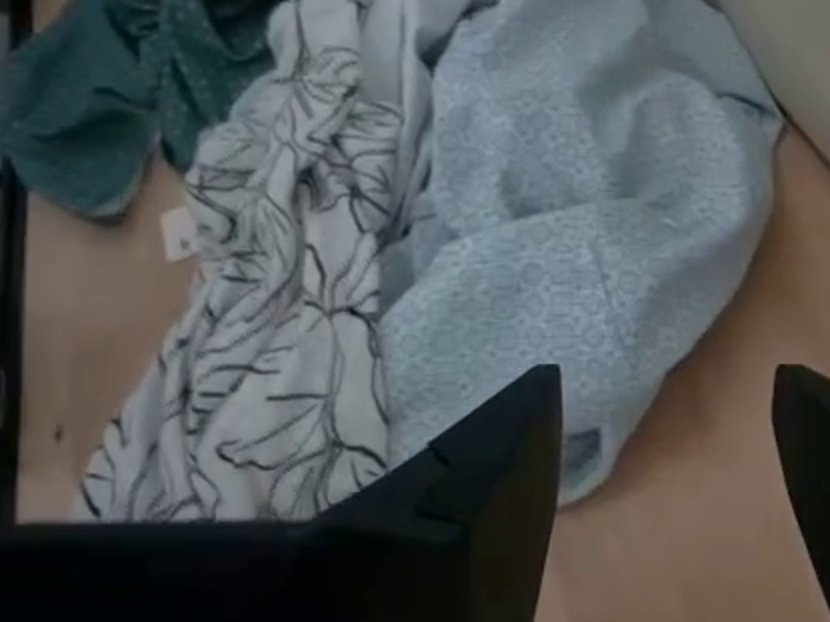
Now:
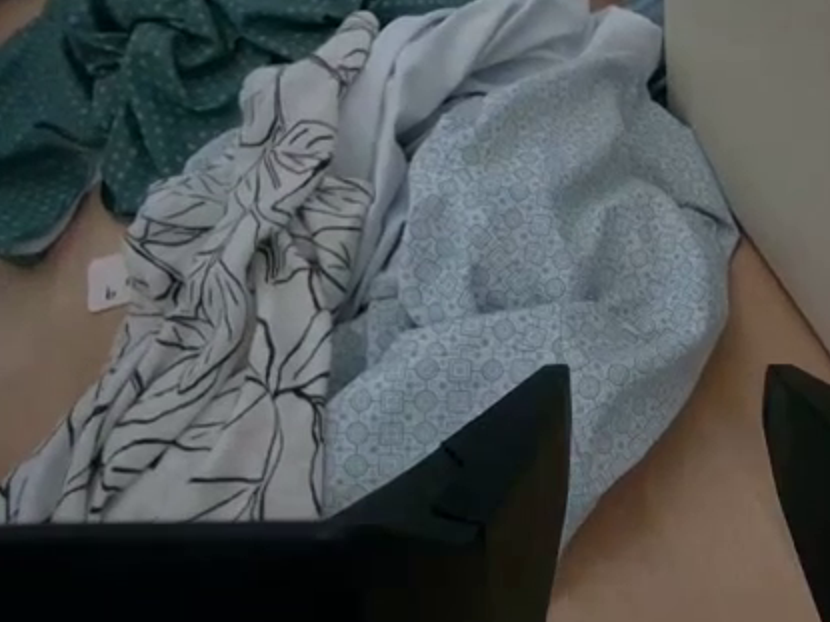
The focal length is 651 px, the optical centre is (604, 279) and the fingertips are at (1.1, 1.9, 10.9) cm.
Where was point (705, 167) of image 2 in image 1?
[741, 52]
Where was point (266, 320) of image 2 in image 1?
[314, 246]
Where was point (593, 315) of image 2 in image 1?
[629, 211]
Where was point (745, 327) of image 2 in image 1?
[794, 212]
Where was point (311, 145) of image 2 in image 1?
[337, 72]
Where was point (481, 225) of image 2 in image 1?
[507, 130]
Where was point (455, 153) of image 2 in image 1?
[474, 60]
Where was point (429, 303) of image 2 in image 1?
[466, 214]
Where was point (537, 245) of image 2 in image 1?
[567, 145]
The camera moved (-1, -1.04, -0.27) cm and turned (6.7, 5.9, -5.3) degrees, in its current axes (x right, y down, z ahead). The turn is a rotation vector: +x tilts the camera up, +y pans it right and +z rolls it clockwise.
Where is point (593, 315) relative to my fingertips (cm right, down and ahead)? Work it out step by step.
Match in image 1: (629, 211)
Lens distortion: small
Corrected for the turn = (629, 211) rotated by (-6.7, -5.9, 5.3) degrees = (565, 287)
Parallax in x = 565 - 593 = -28 px
Pixels from centre = 565 - 604 = -39 px
Depth = (focal length * move right - pixels from centre * move ahead) / parallax = (651 * (-1) - (-39) * (-0.27)) / (-28) = (-651 - 10.53) / (-28) = -661.53 / (-28) = 23.6 cm
Right of the camera = (x - centre x) * depth / focal length = (593 - 604) * 23.6 / 651 = -0.4 cm
Down from the camera = (y - centre y) * depth / focal length = (315 - 279) * 23.6 / 651 = 1.3 cm
From the fingertips = (right, down, depth) - fingertips = (-0.4, 1.3, 23.6) - (1.1, 1.9, 10.9) = (-1.5, -0.6, 12.7) cm
Between the fingers? no
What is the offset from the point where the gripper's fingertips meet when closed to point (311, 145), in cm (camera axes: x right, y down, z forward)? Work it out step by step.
Match in image 1: (337, 72)
Lens distortion: small
Corrected for the turn = (337, 72) rotated by (-6.7, -5.9, 5.3) degrees = (283, 119)
Parallax in x = 283 - 311 = -28 px
Pixels from centre = 283 - 604 = -321 px
Depth = (focal length * move right - pixels from centre * move ahead) / parallax = (651 * (-1) - (-321) * (-0.27)) / (-28) = (-651 - 86.67) / (-28) = -737.67 / (-28) = 26.3 cm
Right of the camera = (x - centre x) * depth / focal length = (311 - 604) * 26.3 / 651 = -11.8 cm
Down from the camera = (y - centre y) * depth / focal length = (145 - 279) * 26.3 / 651 = -5.4 cm
From the fingertips = (right, down, depth) - fingertips = (-11.8, -5.4, 26.3) - (1.1, 1.9, 10.9) = (-12.9, -7.3, 15.4) cm
Between the fingers? no
